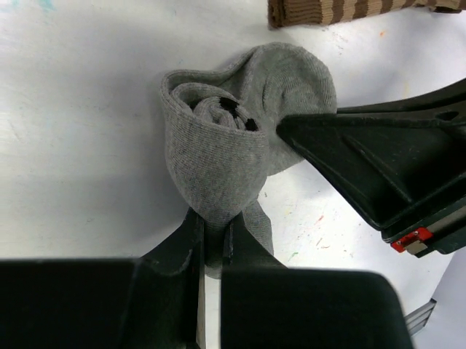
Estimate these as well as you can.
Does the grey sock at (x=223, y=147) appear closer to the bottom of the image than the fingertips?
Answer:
No
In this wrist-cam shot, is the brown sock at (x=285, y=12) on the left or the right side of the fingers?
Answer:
Right
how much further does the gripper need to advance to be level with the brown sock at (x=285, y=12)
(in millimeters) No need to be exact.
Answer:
Roughly 71 millimeters
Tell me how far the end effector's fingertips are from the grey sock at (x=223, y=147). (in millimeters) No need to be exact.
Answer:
Roughly 51 millimeters
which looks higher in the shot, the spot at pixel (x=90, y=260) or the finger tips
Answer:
The finger tips
